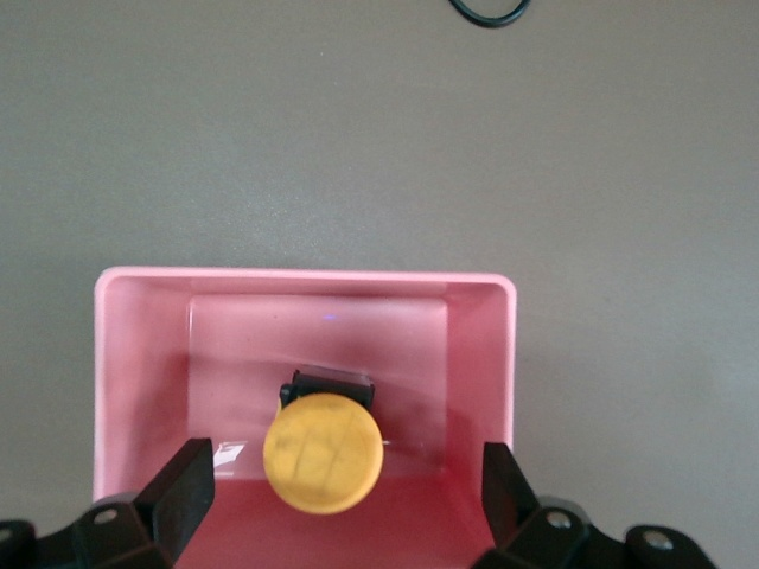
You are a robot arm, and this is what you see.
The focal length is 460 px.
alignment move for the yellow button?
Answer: left: 0.9cm, up: 1.0cm
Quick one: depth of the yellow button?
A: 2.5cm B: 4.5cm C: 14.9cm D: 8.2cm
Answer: C: 14.9cm
